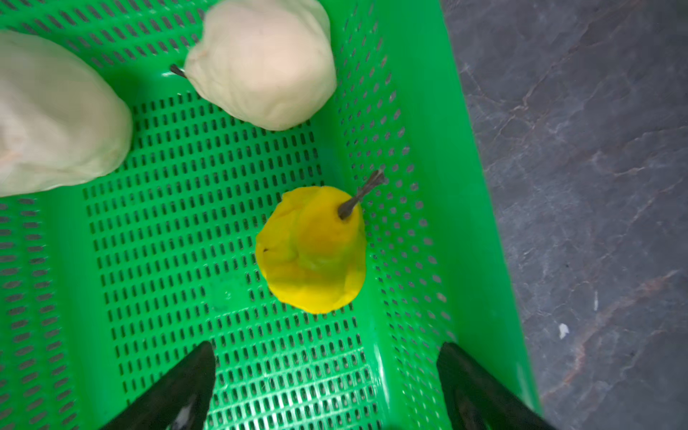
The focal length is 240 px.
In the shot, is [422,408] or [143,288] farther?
[143,288]

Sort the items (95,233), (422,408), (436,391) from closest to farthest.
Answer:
(436,391)
(422,408)
(95,233)

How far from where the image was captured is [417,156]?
98mm

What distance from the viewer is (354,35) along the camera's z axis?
0.123 m

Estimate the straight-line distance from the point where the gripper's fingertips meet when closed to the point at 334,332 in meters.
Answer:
0.083

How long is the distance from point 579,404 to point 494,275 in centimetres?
20.4

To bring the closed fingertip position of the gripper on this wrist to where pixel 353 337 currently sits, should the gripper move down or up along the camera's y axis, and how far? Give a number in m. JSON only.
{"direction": "down", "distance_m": 0.031}

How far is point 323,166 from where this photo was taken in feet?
0.574

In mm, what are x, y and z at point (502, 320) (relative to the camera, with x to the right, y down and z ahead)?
(56, 33, 80)

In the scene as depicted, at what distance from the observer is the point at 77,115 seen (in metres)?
0.127

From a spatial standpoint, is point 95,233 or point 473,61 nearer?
point 95,233

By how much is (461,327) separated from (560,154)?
0.181 m

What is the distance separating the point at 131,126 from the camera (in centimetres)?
15.7

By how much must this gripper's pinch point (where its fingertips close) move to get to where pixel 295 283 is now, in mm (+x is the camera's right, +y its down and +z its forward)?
(-20, -19, 26)

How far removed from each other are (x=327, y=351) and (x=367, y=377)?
0.035 meters

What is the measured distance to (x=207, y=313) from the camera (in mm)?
171

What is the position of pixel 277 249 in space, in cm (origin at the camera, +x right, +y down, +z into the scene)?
(-2.8, 1.6, 12.3)

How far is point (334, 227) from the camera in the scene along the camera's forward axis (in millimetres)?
92

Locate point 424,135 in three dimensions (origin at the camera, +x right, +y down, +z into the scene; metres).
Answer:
(0.035, -0.028, 0.092)

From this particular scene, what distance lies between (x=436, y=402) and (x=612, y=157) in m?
0.244

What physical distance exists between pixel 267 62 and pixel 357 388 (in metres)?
0.201

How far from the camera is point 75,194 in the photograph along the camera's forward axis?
0.167 m

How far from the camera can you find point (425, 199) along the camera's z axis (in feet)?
0.327

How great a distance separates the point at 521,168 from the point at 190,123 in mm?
252

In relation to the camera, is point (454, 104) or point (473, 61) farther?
point (473, 61)

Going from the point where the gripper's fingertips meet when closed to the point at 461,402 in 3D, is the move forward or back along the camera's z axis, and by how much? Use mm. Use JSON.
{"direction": "back", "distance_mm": 32}

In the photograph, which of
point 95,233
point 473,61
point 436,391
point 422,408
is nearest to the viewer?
point 436,391
